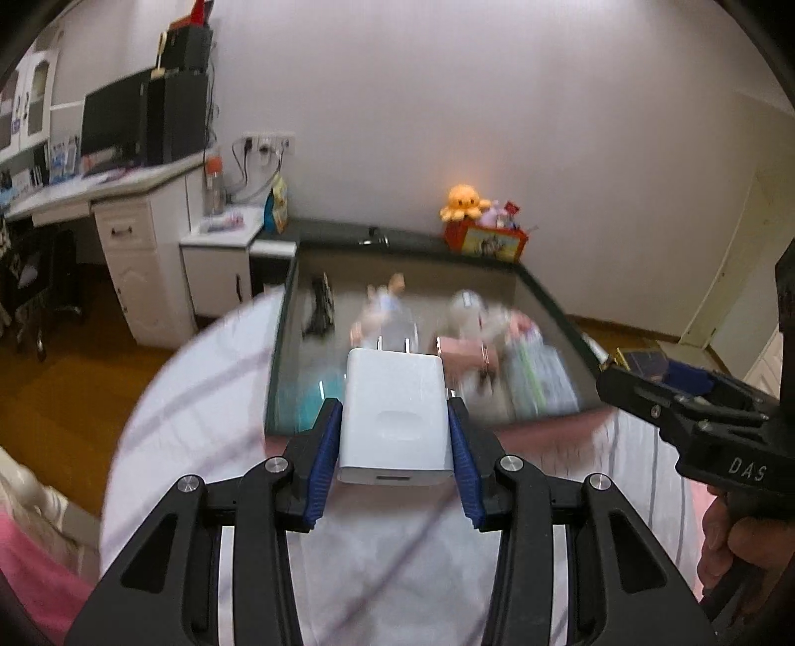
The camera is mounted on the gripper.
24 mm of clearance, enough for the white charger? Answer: No
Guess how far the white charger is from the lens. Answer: Around 100 mm
